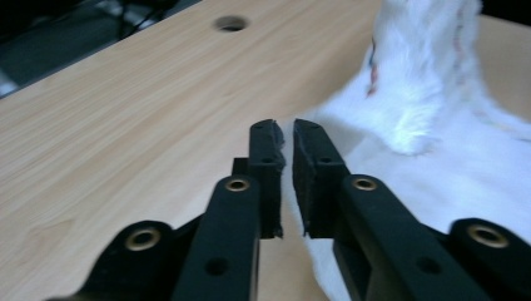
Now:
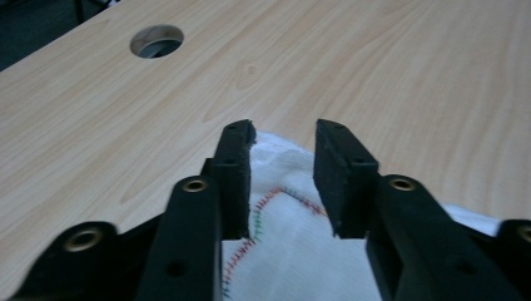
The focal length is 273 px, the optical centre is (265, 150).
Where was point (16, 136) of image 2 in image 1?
[153, 65]
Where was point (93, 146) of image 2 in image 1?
[202, 71]
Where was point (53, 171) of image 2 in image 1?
[180, 81]
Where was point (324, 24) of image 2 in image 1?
[340, 19]
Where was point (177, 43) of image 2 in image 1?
[239, 28]
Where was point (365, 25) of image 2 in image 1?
[366, 21]
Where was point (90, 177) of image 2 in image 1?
[204, 85]
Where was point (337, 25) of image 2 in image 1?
[348, 20]
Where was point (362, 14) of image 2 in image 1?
[364, 15]
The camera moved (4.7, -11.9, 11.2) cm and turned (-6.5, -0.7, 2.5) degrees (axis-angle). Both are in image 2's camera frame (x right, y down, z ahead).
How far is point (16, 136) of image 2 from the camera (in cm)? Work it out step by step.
In image 1: (153, 65)
Lens distortion: small
Corrected for the turn = (153, 65) rotated by (6.5, 0.7, -2.5) degrees = (148, 35)
Shift in x = 148 - 16 = 132 px
Pixels from centre = 148 - 265 = -117 px
Depth = (focal length * move right - pixels from centre * move ahead) / shift = (273 * 4.7 - (-117) * 11.2) / 132 = (1283.1 - (-1310.4)) / 132 = 2593.5 / 132 = 19.6 cm
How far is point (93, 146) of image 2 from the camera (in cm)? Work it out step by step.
In image 1: (202, 71)
Lens distortion: small
Corrected for the turn = (202, 71) rotated by (6.5, 0.7, -2.5) degrees = (199, 39)
Shift in y = 39 - 146 = -107 px
Pixels from centre = 39 - 150 = -111 px
Depth = (focal length * move down - pixels from centre * move ahead) / shift = (273 * (-11.9) - (-111) * 11.2) / (-107) = (-3248.7 - (-1243.2)) / (-107) = -2005.5 / (-107) = 18.7 cm
